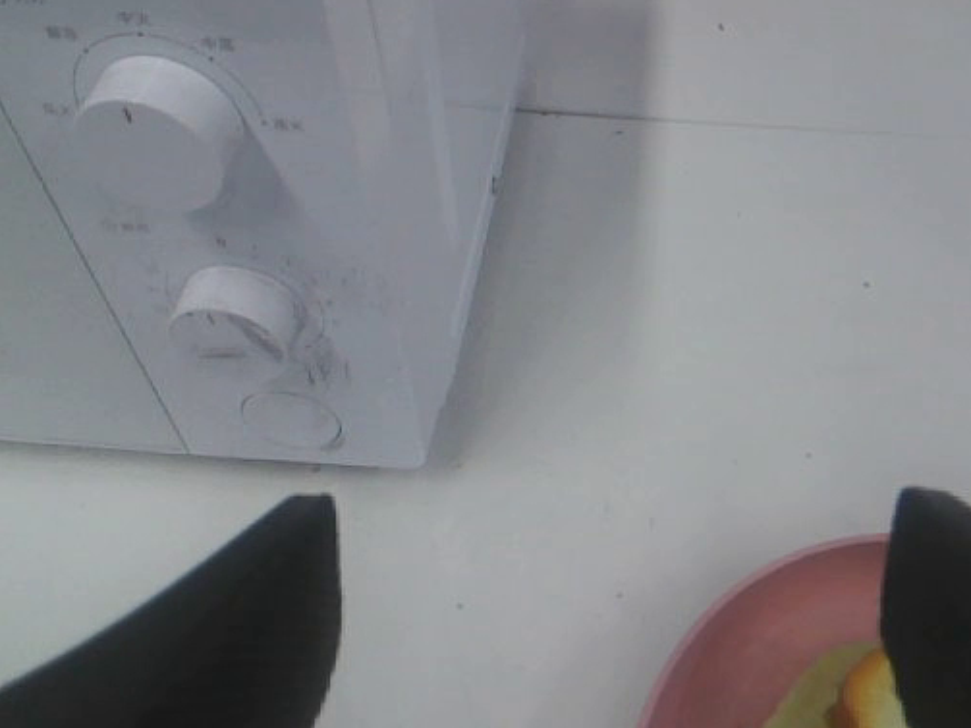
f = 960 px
If the wrist turned the camera away from the round button @ (157, 130), would it be turning right or left?
Answer:
Right
Suppose the image were accidentally flipped top-to-bottom. On which side of centre would the shallow round pink plate @ (809, 603) then be, right or left?
Answer:
Right
If the photo were mistakenly rotated 180 degrees and then flipped left-to-right, which side of centre would the round button @ (157, 130) be on, right or left?
Answer:
Left
